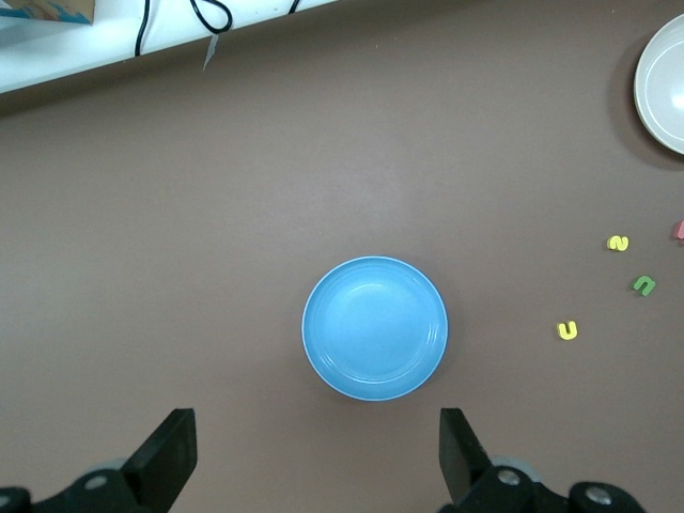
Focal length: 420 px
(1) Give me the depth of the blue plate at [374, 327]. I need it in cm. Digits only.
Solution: 57.6
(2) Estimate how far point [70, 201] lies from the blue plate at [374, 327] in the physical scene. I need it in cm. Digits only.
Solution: 47.3
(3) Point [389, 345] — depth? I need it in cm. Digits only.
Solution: 57.6
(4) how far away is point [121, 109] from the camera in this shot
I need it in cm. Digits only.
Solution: 58.8
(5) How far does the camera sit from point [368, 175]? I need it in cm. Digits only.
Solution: 57.9
